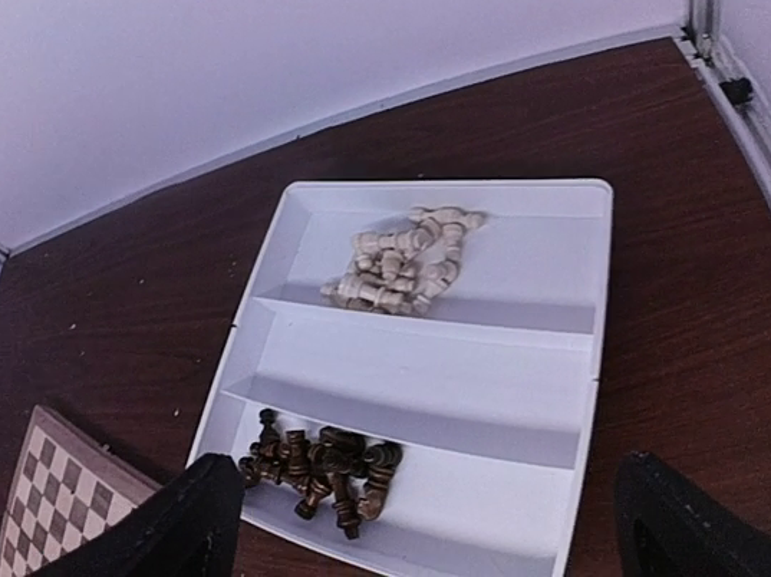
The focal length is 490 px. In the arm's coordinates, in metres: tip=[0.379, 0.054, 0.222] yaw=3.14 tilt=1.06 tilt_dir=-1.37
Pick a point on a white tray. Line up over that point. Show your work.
White tray: at (484, 383)
Spot straight below the gripper: (545, 507)
Gap right in the picture ≈ -0.032 m
Gap up in the picture ≈ 0.085 m
Picture right, in the arm's axes = (cos(yaw), sin(yaw)) = (cos(3.14), sin(3.14)) = (-1.000, 0.002)
Picture up, in the arm's axes = (-sin(yaw), cos(yaw)) = (-0.002, -1.000)
Move = gap right × picture right + gap up × picture up = -0.032 × (-1.000, 0.002) + 0.085 × (-0.002, -1.000) = (0.032, -0.085) m
New position = tip + move = (0.379, 0.054) + (0.032, -0.085) = (0.411, -0.031) m
Length of the move = √(0.032² + (-0.085)²) = 0.091 m
Lined up to begin with (within 0.02 m)? 0.091 ≥ 0.02, so no
